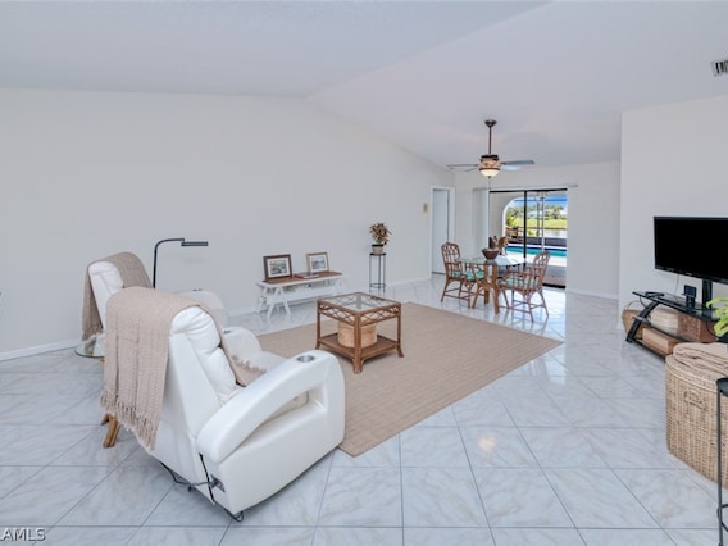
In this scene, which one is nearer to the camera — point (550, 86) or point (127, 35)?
point (127, 35)

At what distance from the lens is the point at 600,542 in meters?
1.74

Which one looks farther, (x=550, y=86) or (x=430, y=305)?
(x=430, y=305)

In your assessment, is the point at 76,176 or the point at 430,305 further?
the point at 430,305

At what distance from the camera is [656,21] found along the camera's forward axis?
3080 mm

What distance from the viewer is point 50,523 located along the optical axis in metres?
1.88

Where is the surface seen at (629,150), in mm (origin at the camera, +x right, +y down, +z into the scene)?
(2954, -1359, 4567)

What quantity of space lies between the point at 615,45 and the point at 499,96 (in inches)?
55.5

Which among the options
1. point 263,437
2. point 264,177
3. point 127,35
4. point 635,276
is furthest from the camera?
point 264,177

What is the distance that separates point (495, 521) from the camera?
1.88m

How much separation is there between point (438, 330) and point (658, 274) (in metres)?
2.46

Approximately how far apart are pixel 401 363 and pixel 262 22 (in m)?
3.01

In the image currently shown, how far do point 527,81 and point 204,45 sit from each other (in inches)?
124

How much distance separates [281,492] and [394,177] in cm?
618

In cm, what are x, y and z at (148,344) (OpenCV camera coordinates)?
(-91, 30, 173)

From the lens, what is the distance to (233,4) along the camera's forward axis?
2731 millimetres

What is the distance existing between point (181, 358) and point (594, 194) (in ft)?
22.9

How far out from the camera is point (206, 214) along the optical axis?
5.17 m

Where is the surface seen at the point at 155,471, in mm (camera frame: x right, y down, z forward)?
(-1148, 1092, 2266)

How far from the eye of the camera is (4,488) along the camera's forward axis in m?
2.12

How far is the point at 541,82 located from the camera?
168 inches

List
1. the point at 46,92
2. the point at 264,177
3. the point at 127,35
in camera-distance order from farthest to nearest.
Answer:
the point at 264,177, the point at 46,92, the point at 127,35

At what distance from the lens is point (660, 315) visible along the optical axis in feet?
12.9
